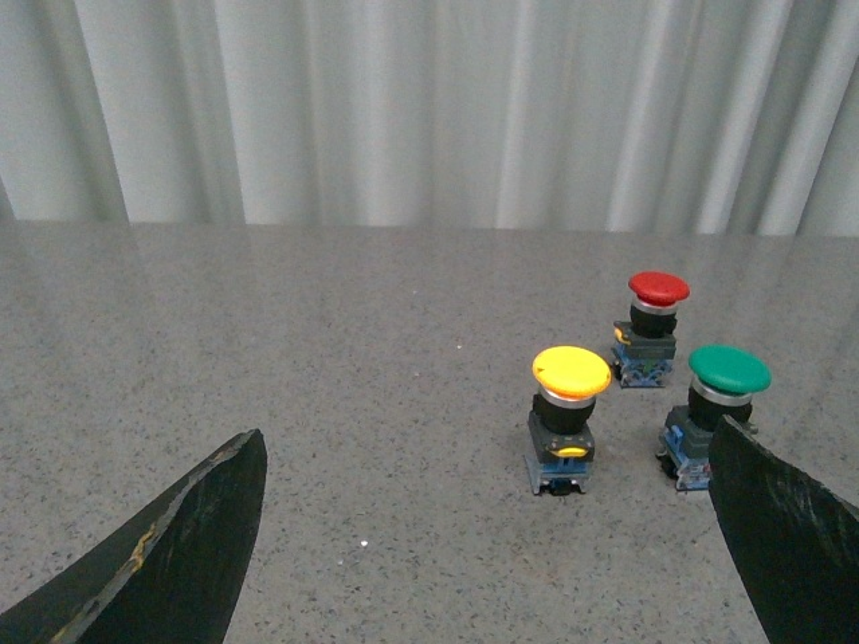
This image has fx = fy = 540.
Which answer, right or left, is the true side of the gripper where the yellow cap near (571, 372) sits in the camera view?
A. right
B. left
A. right

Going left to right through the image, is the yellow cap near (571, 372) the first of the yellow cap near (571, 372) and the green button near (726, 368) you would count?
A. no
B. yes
B. yes

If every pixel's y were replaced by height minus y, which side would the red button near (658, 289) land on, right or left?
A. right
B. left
A. right

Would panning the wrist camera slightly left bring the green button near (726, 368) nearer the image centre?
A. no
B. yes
A. no

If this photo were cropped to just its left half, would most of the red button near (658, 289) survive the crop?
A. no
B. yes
A. no

